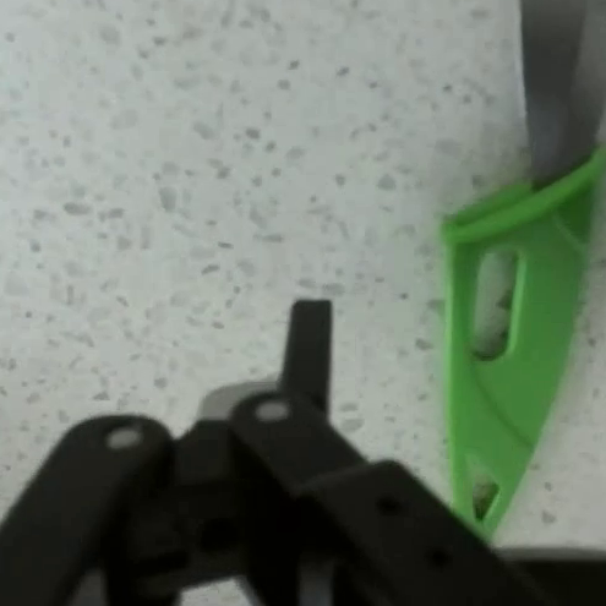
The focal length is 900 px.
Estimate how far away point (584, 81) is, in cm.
15.3
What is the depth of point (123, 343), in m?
0.18
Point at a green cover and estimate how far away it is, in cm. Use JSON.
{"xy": [531, 304], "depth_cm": 17.3}
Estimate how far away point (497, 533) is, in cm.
21.1
